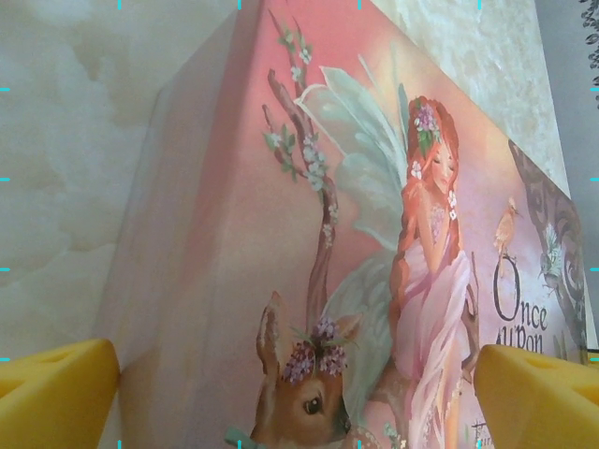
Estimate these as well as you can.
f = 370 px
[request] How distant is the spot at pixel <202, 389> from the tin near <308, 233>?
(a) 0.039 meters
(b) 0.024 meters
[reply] a
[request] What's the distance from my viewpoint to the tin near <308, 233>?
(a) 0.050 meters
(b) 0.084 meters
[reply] b
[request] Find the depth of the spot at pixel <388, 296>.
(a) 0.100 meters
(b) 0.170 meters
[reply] a
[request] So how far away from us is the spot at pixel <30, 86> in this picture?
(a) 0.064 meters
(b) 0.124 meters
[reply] b
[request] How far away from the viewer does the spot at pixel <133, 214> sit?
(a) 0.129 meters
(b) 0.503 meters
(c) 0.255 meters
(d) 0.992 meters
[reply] a
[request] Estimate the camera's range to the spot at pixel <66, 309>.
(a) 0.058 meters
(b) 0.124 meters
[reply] b
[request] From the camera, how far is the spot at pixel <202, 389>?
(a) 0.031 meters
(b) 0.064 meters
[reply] b
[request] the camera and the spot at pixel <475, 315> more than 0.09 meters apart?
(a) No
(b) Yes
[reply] b
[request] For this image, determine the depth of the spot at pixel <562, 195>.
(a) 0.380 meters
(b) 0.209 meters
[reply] b
